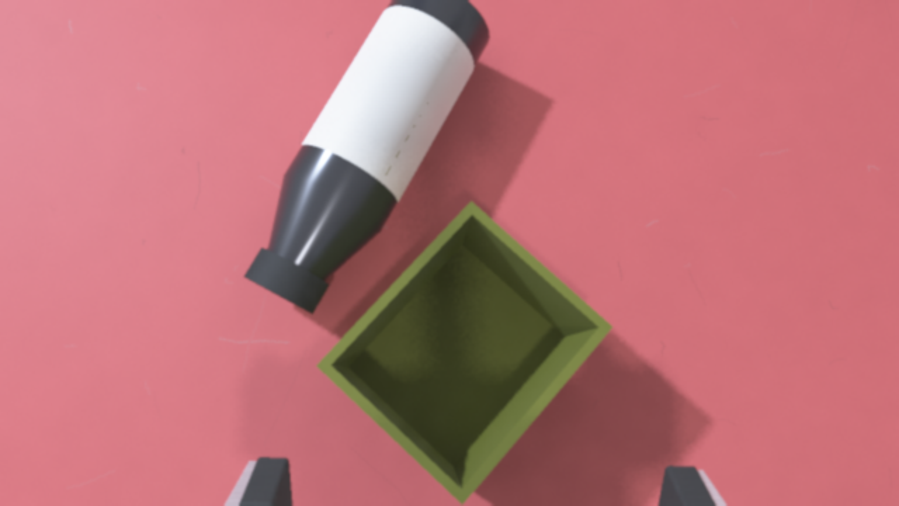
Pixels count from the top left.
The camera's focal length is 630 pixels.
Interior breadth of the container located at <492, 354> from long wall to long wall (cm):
5.8
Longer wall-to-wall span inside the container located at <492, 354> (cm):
7.0
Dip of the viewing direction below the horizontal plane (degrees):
79
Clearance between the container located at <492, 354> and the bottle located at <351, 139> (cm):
1.9
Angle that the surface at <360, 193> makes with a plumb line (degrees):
58
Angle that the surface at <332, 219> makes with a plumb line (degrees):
61
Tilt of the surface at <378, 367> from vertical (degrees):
90
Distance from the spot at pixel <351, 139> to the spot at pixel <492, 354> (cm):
10.4
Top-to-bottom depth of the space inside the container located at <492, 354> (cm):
5.1
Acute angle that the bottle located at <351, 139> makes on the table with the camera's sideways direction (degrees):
62
